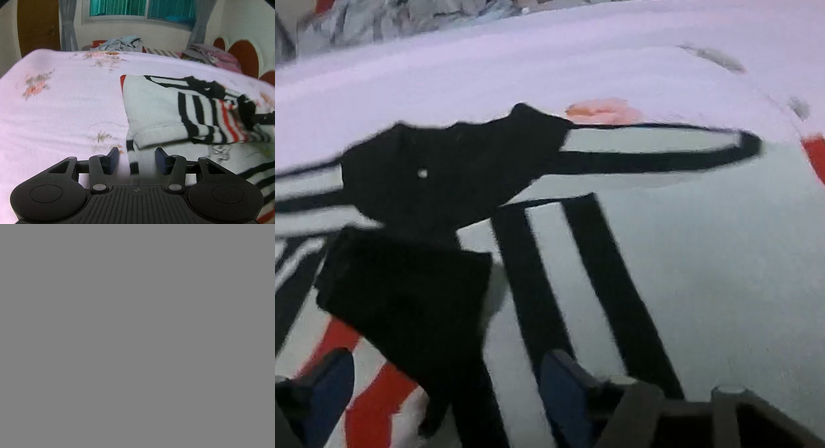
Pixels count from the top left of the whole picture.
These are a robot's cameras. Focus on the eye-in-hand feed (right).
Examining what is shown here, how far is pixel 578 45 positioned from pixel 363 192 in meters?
0.236

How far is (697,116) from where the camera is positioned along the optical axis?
13.06 inches

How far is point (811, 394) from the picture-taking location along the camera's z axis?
0.177 metres

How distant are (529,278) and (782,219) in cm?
13.7

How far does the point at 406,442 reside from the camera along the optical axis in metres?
0.183

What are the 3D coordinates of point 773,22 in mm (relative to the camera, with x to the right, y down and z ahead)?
(227, -195, 424)

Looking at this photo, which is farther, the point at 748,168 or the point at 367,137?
the point at 367,137

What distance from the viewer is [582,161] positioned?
12.02 inches

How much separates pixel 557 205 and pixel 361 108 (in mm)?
232

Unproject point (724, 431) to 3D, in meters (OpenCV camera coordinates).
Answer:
(0.031, 0.034, 0.075)

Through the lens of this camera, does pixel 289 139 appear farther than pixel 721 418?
Yes

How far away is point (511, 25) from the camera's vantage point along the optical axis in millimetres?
484

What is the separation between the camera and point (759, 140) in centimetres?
29.4

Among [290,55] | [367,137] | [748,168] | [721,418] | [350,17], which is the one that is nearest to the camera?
[721,418]

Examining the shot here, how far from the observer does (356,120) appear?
0.389 metres

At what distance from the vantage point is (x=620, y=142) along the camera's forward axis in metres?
0.311

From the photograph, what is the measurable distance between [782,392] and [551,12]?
43.6 cm
